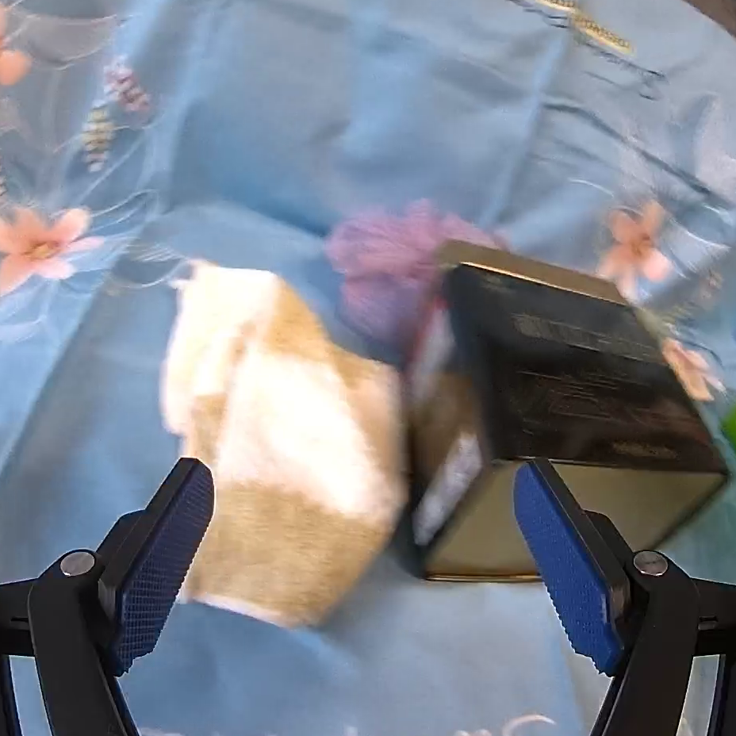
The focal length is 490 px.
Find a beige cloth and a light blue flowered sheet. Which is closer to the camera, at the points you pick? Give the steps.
Beige cloth: pixel (293, 423), depth ≈ 20.7 cm
Light blue flowered sheet: pixel (222, 54), depth ≈ 30.6 cm
Depths: 20.7 < 30.6
Closer to the camera: beige cloth
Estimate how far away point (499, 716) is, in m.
0.145
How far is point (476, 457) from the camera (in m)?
0.154
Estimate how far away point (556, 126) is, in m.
0.332
